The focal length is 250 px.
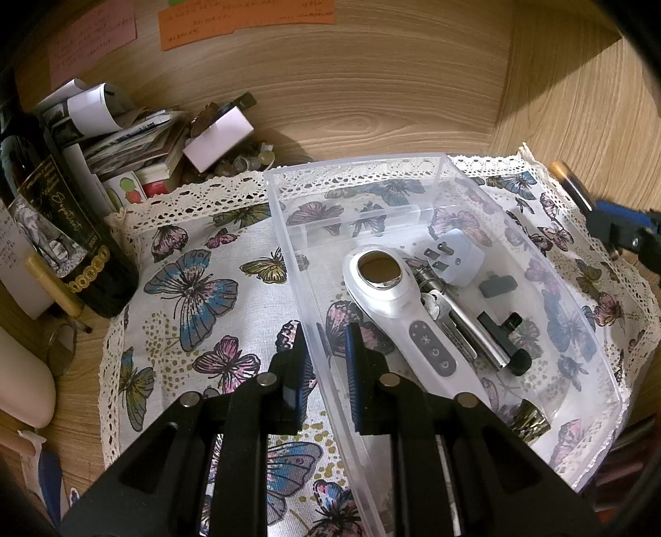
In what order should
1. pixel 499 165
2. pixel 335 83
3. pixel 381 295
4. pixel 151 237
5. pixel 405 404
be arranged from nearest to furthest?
pixel 405 404 → pixel 381 295 → pixel 151 237 → pixel 335 83 → pixel 499 165

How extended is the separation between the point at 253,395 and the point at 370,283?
0.345 ft

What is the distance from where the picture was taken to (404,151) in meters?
0.368

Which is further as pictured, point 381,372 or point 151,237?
point 151,237

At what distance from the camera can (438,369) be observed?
13.4 centimetres

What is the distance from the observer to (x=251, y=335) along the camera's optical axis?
0.550 feet

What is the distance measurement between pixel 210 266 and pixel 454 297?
0.201 metres

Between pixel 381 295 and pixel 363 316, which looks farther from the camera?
pixel 363 316

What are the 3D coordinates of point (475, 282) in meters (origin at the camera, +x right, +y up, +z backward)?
(0.130, -0.015, -0.201)

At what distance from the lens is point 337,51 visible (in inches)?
9.03

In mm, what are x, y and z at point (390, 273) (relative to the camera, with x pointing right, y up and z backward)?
(39, -4, -162)

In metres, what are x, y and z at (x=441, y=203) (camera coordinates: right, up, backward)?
(0.108, 0.062, -0.226)

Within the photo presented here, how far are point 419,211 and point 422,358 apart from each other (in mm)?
157

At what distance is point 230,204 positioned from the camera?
23.0 cm

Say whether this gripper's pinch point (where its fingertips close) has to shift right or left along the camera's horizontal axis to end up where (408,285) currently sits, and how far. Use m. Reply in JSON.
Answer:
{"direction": "right", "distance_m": 0.050}

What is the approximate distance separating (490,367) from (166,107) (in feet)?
1.391

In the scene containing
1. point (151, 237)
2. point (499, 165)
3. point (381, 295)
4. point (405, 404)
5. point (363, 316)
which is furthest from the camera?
point (499, 165)

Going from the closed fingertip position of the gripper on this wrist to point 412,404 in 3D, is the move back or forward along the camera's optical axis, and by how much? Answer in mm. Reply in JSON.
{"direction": "back", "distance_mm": 66}

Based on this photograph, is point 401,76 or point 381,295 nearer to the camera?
point 381,295

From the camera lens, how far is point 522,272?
0.207 metres

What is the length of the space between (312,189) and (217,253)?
0.339ft

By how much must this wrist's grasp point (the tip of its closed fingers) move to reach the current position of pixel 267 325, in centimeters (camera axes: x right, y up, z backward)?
(-4.5, -0.7, -4.2)

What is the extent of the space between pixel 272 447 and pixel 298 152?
336mm

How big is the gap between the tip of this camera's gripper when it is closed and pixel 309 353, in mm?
35

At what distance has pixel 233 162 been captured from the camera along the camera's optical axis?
238 millimetres

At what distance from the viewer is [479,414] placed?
56mm

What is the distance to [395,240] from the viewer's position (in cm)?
23.2
